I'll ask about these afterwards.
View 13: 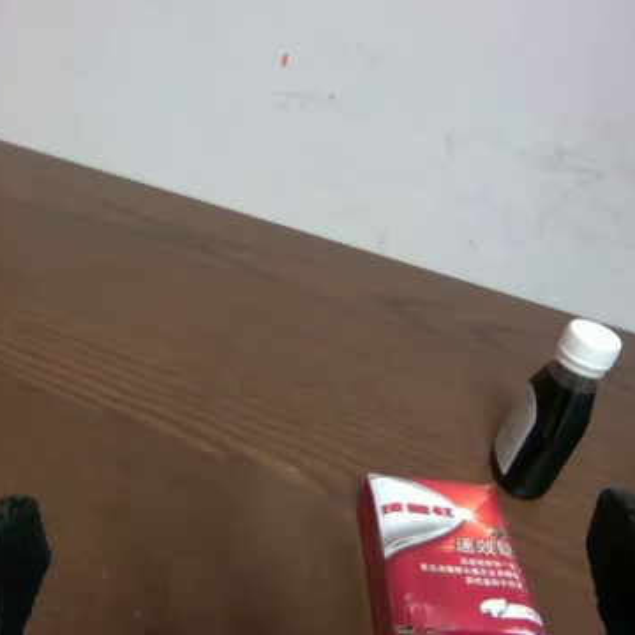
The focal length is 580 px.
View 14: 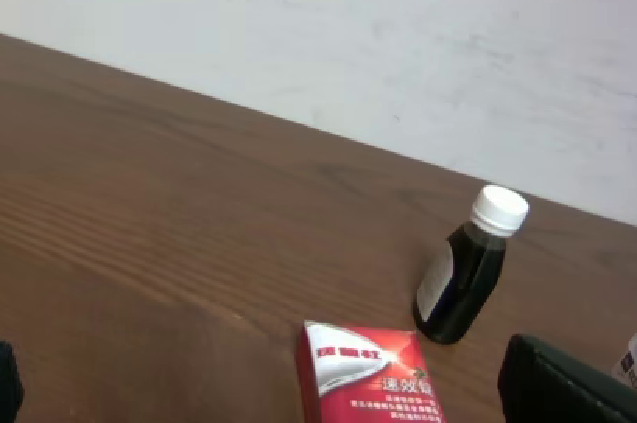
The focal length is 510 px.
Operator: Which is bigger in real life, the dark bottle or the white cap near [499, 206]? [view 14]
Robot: The dark bottle.
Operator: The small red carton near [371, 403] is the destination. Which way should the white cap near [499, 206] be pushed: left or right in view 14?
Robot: Left.
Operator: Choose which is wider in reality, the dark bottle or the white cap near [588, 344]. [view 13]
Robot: The dark bottle.
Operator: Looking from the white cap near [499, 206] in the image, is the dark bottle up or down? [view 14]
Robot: Down.
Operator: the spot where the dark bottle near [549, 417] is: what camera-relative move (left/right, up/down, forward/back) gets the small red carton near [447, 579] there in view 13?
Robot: Right 7.9cm, then up 5.7cm, then forward 8.0cm.
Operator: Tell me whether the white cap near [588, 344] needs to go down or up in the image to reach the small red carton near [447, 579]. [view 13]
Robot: Down.
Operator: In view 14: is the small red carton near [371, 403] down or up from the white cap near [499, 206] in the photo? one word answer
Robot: Down.
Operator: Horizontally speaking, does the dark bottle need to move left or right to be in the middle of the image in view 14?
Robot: Left.
